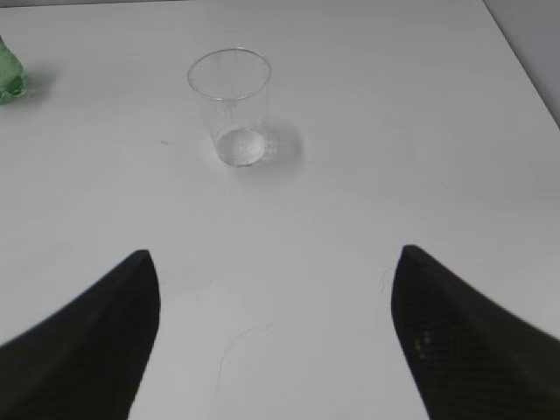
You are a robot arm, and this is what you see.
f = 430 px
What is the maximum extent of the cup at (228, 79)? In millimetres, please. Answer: Roughly 106 millimetres at its longest.
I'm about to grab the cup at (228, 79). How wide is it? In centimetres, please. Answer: About 6.3 centimetres.
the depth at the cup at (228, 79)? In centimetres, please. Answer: About 40.9 centimetres from the camera.
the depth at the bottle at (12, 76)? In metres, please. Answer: About 0.484 metres.
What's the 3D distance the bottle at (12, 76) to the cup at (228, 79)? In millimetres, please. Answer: Around 262 millimetres.
